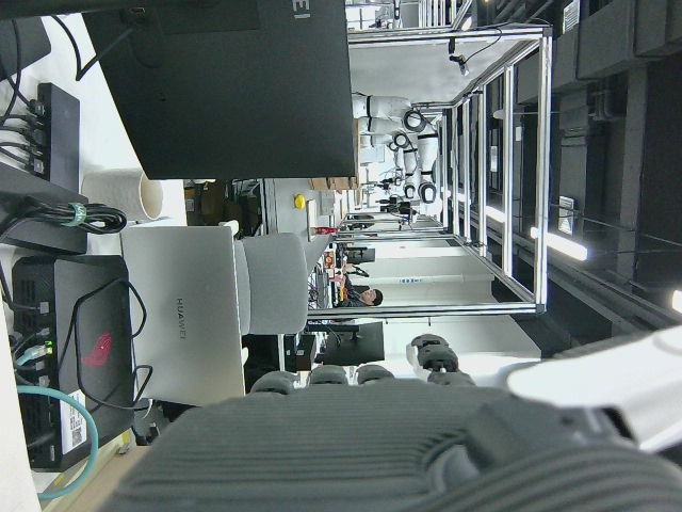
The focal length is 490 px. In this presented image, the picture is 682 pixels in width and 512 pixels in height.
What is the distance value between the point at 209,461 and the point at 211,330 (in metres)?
0.75

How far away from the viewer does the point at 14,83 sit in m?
0.60

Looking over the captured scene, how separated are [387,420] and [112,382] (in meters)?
0.75

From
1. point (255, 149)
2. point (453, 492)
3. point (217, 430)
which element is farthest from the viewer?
point (255, 149)

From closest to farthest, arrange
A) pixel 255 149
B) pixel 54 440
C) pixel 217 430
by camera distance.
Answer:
pixel 217 430
pixel 54 440
pixel 255 149

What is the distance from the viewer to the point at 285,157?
28.77 inches

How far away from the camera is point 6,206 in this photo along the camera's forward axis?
1.783 feet

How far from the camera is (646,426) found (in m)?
0.15

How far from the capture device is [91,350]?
68.7 centimetres

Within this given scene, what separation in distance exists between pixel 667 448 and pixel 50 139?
0.73m

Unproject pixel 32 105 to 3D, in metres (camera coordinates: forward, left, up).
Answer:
(0.629, 0.396, 0.198)

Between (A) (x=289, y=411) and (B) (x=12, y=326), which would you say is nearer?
(A) (x=289, y=411)

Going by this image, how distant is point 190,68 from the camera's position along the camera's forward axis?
2.101 feet

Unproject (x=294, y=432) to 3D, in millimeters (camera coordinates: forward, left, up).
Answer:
(92, 9, -32)

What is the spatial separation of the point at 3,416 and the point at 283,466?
503mm

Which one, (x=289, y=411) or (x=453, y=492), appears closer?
(x=453, y=492)

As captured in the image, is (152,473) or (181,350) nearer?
(152,473)

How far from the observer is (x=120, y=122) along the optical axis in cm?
78.7

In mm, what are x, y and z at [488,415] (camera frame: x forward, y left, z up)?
(84, -25, -27)

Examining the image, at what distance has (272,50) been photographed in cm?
61.8

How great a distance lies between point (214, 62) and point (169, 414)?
61.9cm

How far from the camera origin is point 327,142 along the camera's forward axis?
70.6 centimetres

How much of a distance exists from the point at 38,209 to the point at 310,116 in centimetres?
35.2
